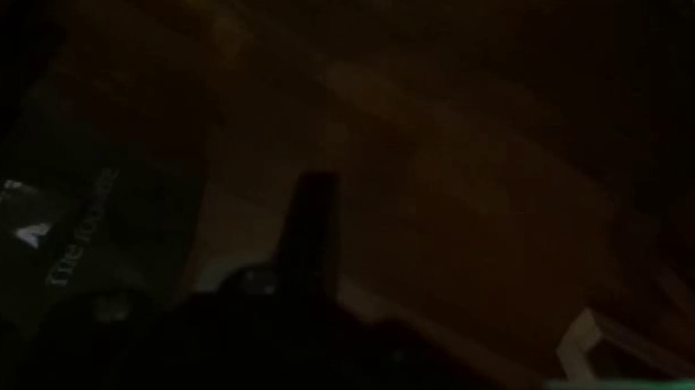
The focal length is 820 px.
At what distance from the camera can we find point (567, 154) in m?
1.430

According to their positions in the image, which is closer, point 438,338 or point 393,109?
point 393,109

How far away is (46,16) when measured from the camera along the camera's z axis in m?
1.259

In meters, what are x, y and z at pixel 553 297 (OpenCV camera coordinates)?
(0.387, 0.191, 1.545)

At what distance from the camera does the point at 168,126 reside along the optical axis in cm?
136.3

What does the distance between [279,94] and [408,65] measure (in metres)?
0.218

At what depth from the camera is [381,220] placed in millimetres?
1455

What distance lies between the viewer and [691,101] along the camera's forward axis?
4.616 ft

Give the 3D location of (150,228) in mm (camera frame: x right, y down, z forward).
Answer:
(-295, 49, 1277)

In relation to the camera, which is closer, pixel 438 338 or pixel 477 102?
pixel 477 102

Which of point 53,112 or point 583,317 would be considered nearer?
point 53,112

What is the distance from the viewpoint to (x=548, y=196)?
1460mm

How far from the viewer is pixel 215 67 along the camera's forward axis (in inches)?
52.31

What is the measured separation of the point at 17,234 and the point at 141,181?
0.232 meters

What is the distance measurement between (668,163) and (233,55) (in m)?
0.788

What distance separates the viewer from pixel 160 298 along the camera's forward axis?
1.206 m

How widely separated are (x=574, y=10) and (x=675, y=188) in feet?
1.294

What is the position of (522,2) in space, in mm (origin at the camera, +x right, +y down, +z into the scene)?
(287, -316, 1318)

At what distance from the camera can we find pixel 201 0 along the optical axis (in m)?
1.285

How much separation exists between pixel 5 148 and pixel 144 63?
0.240m

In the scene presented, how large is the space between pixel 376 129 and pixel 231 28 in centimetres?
29.1
